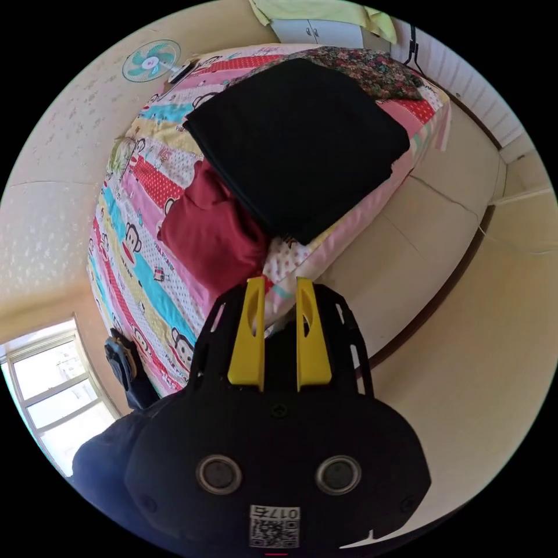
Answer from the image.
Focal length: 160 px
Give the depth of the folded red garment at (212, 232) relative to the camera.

295 millimetres

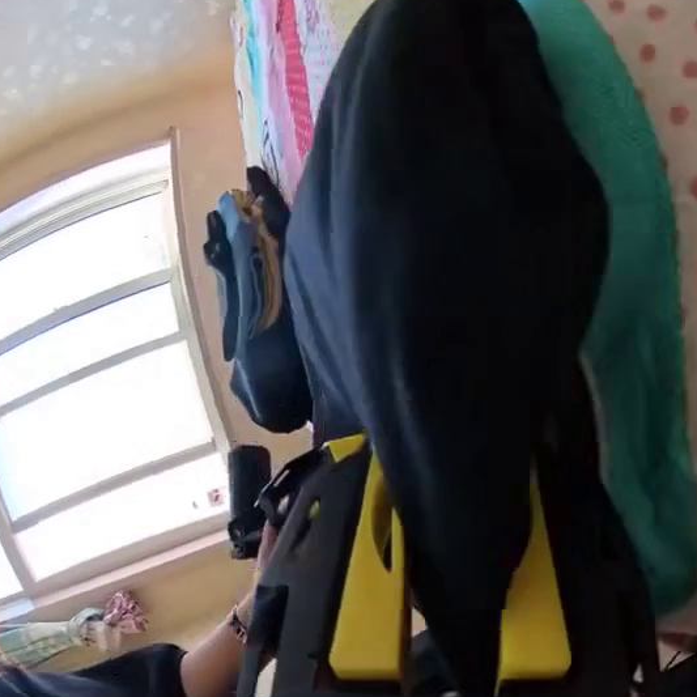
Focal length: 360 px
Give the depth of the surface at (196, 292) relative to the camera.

1452 millimetres

